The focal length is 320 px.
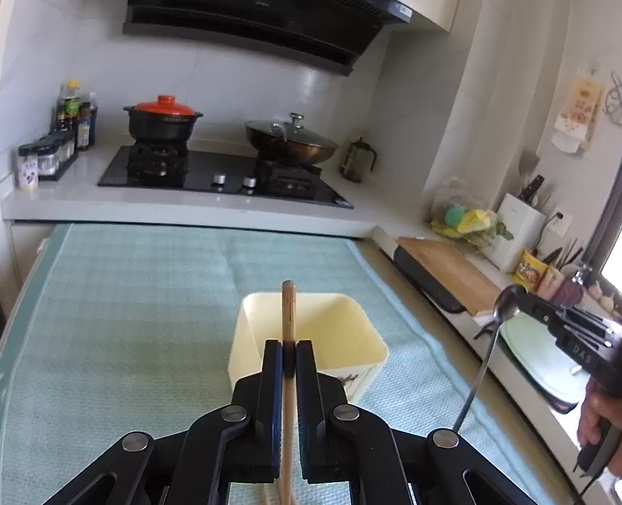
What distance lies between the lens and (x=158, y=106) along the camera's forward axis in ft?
2.55

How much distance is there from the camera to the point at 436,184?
1.08m

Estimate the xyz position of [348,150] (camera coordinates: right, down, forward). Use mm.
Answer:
(169, -451, 1369)

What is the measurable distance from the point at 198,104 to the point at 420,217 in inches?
36.47

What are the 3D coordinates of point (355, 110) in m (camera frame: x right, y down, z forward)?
(0.208, -0.637, 1.337)

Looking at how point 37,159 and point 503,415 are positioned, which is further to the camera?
point 37,159

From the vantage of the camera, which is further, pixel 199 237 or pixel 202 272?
pixel 199 237

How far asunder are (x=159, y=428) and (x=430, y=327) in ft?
1.87

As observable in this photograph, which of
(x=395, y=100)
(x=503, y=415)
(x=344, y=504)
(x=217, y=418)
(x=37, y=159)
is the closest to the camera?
(x=217, y=418)

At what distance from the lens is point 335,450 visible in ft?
0.21

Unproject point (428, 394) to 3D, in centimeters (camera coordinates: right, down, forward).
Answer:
(20.5, 23.9, 48.4)

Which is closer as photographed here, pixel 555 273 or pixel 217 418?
pixel 217 418

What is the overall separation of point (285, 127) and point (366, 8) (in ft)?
1.70

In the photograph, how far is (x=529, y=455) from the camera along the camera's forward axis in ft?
1.28

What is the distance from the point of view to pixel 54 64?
612 mm

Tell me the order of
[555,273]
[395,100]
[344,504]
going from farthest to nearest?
1. [395,100]
2. [555,273]
3. [344,504]

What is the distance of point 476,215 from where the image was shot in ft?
3.03

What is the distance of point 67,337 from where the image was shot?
0.35 meters

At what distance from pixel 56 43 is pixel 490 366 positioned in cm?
142.7

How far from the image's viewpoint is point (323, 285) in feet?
2.25

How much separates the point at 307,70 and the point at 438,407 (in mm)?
1242

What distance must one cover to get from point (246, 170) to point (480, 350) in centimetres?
87.7

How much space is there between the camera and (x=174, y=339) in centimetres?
43.1
